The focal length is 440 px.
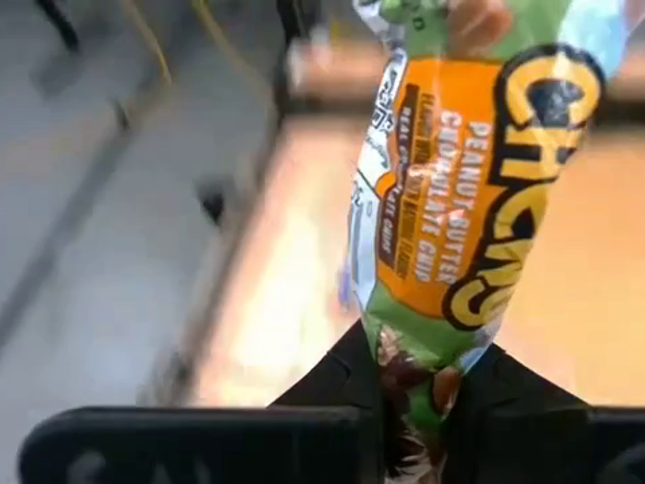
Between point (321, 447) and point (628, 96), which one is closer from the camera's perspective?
point (321, 447)

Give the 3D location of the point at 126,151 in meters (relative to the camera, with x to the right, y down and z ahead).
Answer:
(-0.887, -0.413, 2.049)

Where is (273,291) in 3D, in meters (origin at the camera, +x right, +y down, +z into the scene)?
(-0.056, 0.057, 0.511)

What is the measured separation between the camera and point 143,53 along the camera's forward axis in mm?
2476

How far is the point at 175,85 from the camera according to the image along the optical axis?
2.259m

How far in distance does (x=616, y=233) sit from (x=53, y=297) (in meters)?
1.822

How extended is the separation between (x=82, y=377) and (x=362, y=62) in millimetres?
1371

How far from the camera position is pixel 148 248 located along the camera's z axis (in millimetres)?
1723

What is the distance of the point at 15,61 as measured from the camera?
8.767 feet

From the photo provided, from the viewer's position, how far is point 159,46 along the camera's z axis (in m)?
2.483

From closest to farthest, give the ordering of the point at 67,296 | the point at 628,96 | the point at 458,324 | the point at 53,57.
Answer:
the point at 458,324 → the point at 628,96 → the point at 67,296 → the point at 53,57

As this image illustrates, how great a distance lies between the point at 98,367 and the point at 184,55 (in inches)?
65.98

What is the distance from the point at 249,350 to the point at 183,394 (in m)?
0.077

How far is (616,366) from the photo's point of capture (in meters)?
0.388

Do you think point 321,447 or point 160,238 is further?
point 160,238

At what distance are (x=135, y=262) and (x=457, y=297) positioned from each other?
5.874 feet

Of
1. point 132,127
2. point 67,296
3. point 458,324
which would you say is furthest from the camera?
point 132,127

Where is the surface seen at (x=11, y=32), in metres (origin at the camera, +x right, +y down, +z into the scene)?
(-1.946, -1.311, 2.872)

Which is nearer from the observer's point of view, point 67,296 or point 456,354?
point 456,354

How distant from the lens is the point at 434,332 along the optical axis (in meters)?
0.064

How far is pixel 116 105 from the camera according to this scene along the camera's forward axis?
225.5 cm

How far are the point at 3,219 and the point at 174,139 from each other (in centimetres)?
79.3

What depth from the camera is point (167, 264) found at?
1.662 m
